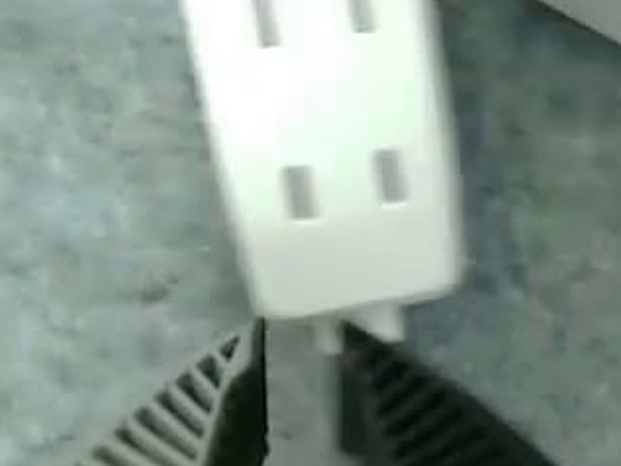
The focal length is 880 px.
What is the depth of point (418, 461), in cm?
9.9
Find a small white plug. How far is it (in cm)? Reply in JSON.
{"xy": [312, 30], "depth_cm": 11.4}
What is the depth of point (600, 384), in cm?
14.6
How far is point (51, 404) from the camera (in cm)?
13.3
